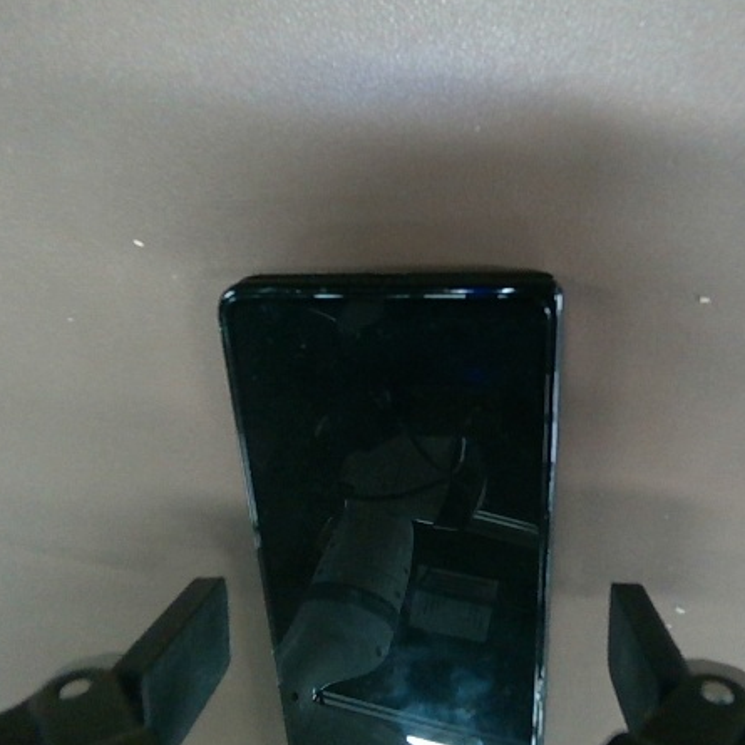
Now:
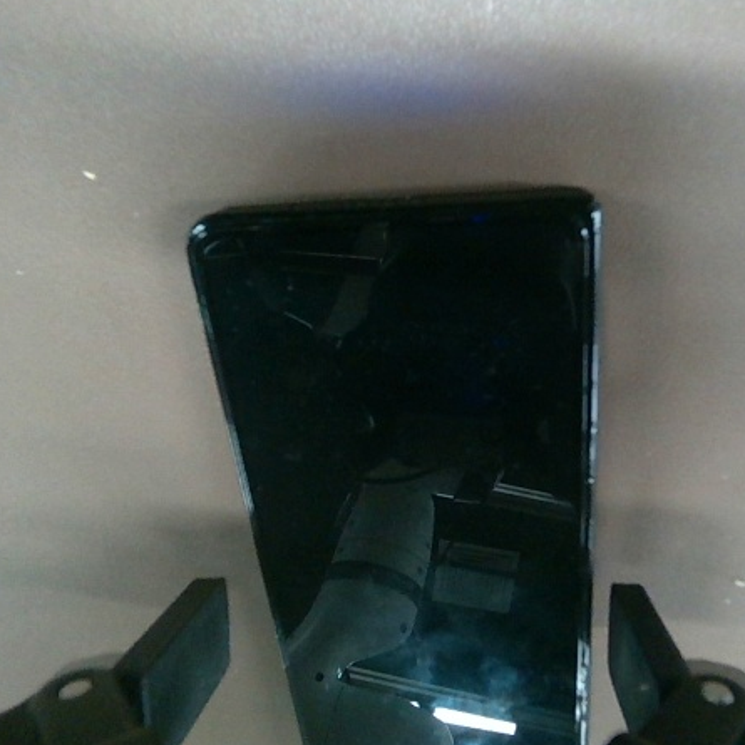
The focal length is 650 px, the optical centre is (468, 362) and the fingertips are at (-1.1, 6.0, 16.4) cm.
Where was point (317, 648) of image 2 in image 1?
[294, 668]
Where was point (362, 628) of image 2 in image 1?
[338, 650]
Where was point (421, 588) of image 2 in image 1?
[398, 612]
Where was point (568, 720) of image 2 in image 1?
out of view
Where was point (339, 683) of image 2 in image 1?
[313, 705]
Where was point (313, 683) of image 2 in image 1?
[289, 702]
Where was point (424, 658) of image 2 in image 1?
[398, 684]
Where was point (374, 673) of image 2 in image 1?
[346, 699]
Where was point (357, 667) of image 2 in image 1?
[330, 691]
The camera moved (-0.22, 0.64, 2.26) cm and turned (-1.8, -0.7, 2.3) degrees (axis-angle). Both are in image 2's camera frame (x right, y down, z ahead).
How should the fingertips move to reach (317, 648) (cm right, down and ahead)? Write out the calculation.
In image 1: (294, 668)
Lens distortion: small
With the camera's turn undone = (294, 668) rotated by (1.8, 0.7, -2.3) degrees = (317, 649)
Shift in y = 649 - 648 = 1 px, too small to triangulate
Depth ≈ 14.8 cm
Right of the camera = (x - centre x) · depth / focal length = (317 - 468) · 14.8 / 650 = -3.4 cm
Down from the camera = (y - centre y) · depth / focal length = (648 - 362) · 14.8 / 650 = 6.5 cm
From the fingertips = (right, down, depth) - fingertips = (-3.4, 6.5, 14.8) - (-1.1, 6.0, 16.4) = (-2.3, 0.5, -1.6) cm
Between the fingers? maybe
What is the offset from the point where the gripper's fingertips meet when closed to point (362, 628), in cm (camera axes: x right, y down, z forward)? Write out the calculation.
In image 1: (338, 650)
Lens distortion: small
With the camera's turn undone = (338, 650) rotated by (1.8, 0.7, -2.3) degrees = (359, 630)
Shift in x = 359 - 362 = -3 px, too small to triangulate
Depth ≈ 14.4 cm
Right of the camera = (x - centre x) · depth / focal length = (362 - 468) · 14.4 / 650 = -2.3 cm
Down from the camera = (y - centre y) · depth / focal length = (628 - 362) · 14.4 / 650 = 5.9 cm
From the fingertips = (right, down, depth) - fingertips = (-2.3, 5.9, 14.4) - (-1.1, 6.0, 16.4) = (-1.2, -0.1, -2.0) cm
Between the fingers? yes
